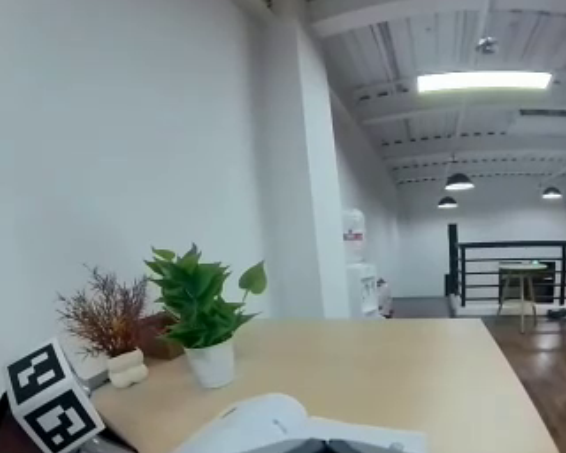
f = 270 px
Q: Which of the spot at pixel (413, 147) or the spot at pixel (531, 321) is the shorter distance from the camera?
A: spot at pixel (531, 321)
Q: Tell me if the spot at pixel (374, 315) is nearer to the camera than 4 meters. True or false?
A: True.
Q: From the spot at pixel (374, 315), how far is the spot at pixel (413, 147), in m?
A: 3.86
